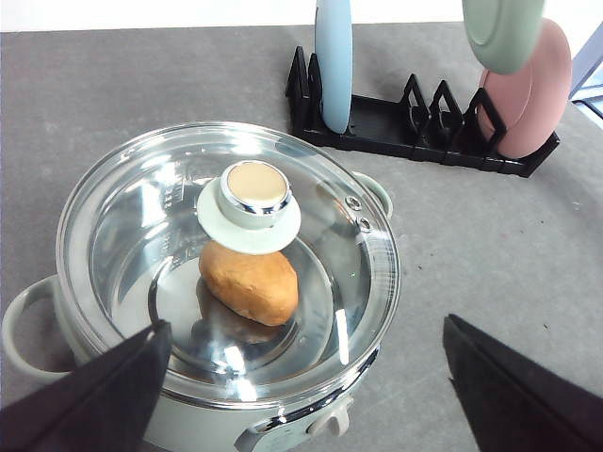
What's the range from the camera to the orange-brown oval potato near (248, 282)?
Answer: 338 mm.
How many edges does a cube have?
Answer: A cube has twelve edges.
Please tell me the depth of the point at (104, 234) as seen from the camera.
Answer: 316 mm.
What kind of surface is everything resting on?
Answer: Everything rests on a flat, plain grey surface.
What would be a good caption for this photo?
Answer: A lidded pot beside a rack of pastel plates.
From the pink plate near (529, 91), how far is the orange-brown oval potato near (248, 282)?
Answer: 482 mm.
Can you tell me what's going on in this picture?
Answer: A pot with a clear lid sits in front of a black rack of colorful plates, with an orange-brown, potato-like object visible through the lid and two dark gripper fingers at the bottom edges.
